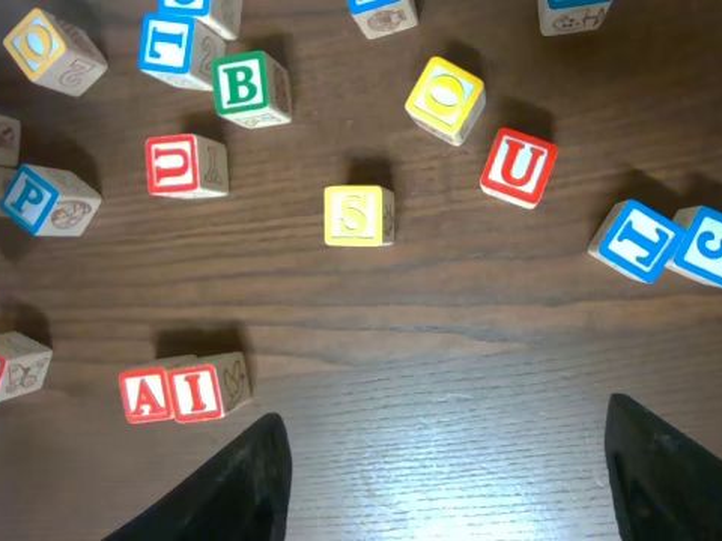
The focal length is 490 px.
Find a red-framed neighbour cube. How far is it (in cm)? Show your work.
Position in the image: (522, 158)
Edge pixels: (507, 200), (530, 136)
Size in pixels = sqrt((530 - 507)^2 + (200 - 136)^2) = 68 px
Real size: about 3.2 cm
Distance from the camera = focal length * real size / size in pixels = 490 * 3.2 / 68 = 23.1 cm
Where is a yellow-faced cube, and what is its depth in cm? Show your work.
Position in the image: (358, 205)
Edge pixels: (360, 187), (360, 245)
Size in pixels = 245 - 187 = 58 px
Real size: about 2.9 cm
Distance from the camera = focal length * real size / size in pixels = 490 * 2.9 / 58 = 24.5 cm
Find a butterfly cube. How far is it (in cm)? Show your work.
Position in the image: (5, 359)
Edge pixels: (4, 334), (4, 400)
Size in pixels = 400 - 334 = 66 px
Real size: about 4.0 cm
Distance from the camera = focal length * real size / size in pixels = 490 * 4.0 / 66 = 29.7 cm
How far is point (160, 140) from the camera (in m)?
0.259
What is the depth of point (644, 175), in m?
0.255
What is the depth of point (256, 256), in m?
0.287
